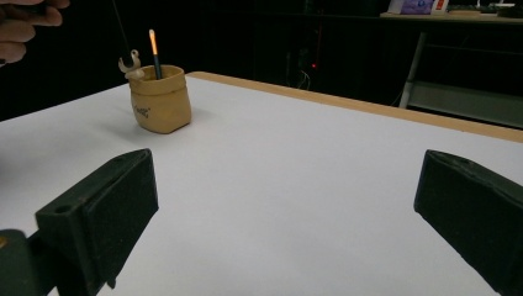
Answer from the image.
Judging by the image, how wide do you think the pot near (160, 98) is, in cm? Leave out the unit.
7.5
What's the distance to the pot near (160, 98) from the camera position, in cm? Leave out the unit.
34.7
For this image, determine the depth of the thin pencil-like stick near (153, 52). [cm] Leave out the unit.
37.2
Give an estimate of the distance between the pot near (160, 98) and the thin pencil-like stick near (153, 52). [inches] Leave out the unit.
3.0
